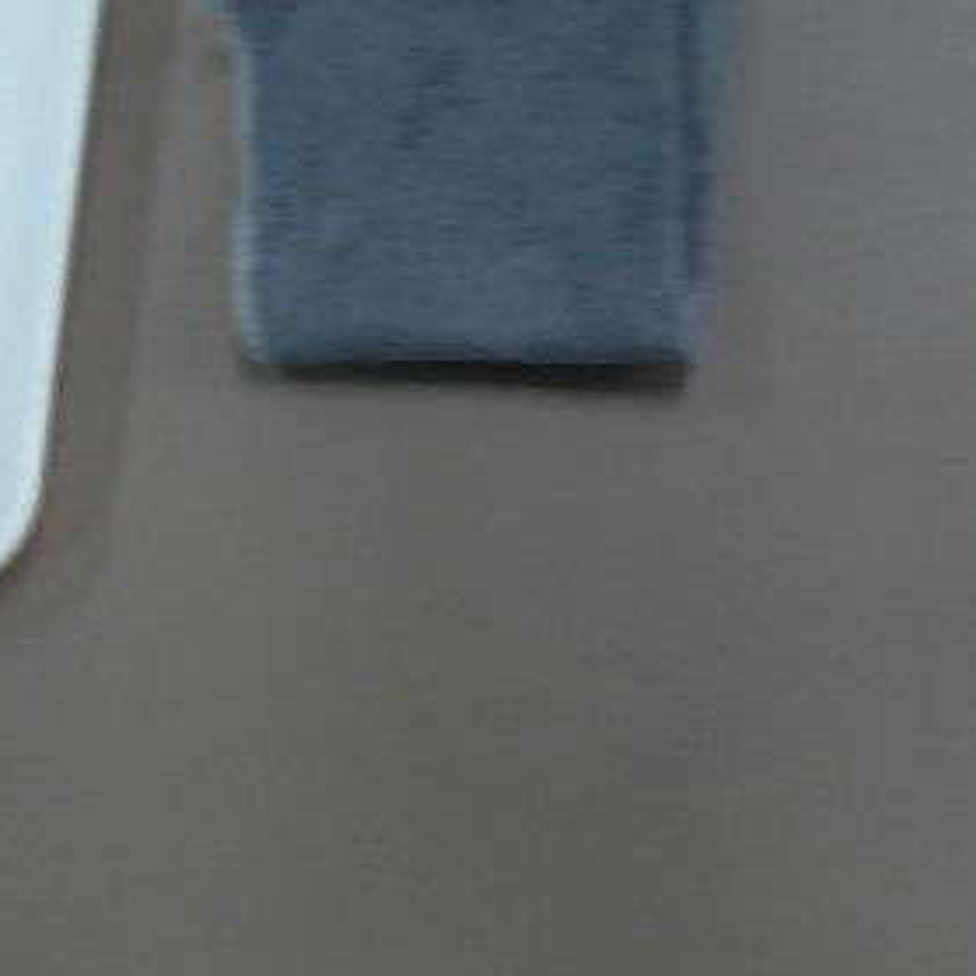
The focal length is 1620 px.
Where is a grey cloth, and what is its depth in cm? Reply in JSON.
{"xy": [481, 96], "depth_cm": 44.0}
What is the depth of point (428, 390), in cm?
44.5
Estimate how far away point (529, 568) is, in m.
0.438
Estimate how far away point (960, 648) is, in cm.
42.3
